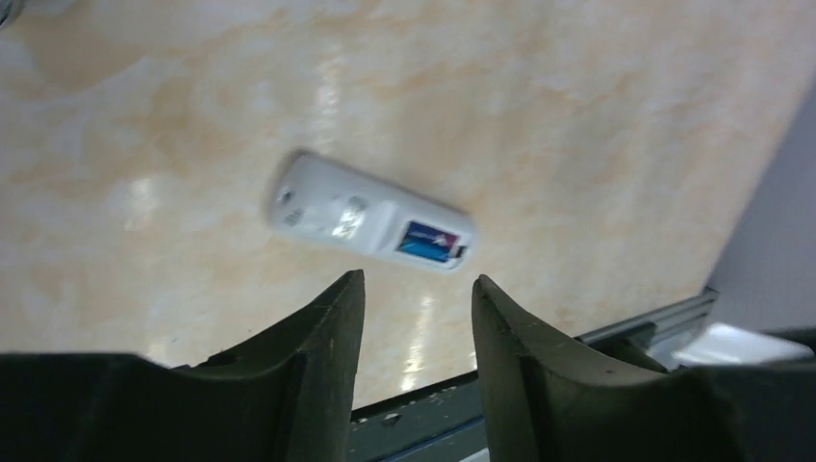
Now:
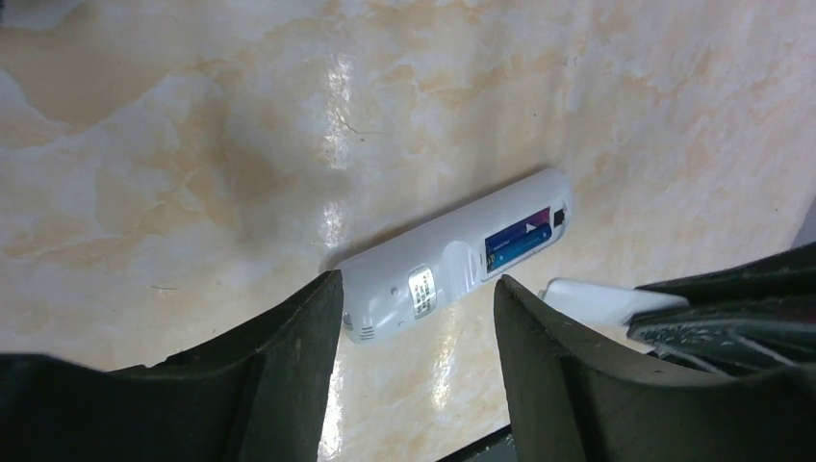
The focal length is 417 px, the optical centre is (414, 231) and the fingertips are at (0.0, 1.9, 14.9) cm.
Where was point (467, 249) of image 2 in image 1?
[397, 216]
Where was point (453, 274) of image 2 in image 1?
[380, 227]
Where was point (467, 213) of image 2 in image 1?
[398, 191]
